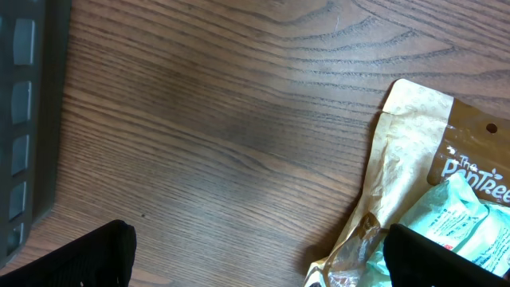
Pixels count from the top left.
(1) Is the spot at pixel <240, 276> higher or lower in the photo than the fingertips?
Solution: lower
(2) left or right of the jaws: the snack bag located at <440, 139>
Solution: right
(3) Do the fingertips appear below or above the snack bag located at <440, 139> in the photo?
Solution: below
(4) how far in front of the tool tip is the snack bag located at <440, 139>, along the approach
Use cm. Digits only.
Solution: 10.0
